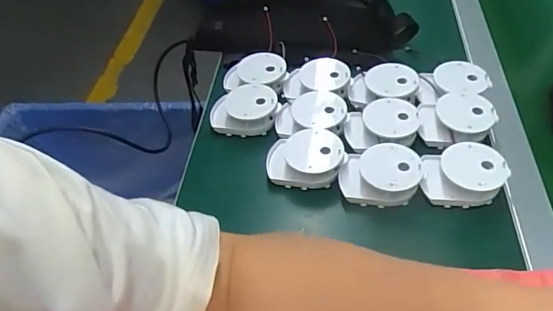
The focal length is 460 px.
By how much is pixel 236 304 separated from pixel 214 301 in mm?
19

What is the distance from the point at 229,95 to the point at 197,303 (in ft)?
1.12

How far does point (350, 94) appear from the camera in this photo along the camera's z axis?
22.50 inches

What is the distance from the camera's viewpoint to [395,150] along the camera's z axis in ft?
1.59

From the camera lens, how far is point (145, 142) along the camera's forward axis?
910mm

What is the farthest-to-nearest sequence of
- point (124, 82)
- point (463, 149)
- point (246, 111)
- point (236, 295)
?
point (124, 82) → point (246, 111) → point (463, 149) → point (236, 295)

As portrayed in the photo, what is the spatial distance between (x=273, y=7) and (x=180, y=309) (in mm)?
485

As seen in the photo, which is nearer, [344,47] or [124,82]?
[344,47]

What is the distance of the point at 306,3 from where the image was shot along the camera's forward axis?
24.96 inches

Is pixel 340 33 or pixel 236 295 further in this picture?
pixel 340 33

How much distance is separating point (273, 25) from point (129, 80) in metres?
1.50

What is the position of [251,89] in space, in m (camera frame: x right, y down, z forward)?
(-0.031, -0.082, 0.576)

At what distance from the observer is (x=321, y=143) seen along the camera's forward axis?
49.9cm

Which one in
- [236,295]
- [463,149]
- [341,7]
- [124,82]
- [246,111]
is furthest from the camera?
[124,82]

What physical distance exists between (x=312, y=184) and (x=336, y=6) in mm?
285

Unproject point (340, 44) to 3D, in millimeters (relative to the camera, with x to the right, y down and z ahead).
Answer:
(92, -159, 660)

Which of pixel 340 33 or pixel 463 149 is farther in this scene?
pixel 340 33

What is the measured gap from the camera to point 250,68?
1.986 ft

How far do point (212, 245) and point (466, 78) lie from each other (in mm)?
406

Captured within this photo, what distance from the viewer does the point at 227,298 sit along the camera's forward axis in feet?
1.02

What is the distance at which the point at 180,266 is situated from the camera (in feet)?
0.90

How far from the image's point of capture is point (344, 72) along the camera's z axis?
22.64 inches

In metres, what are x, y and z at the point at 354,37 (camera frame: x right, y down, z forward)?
(0.110, -0.167, 0.649)
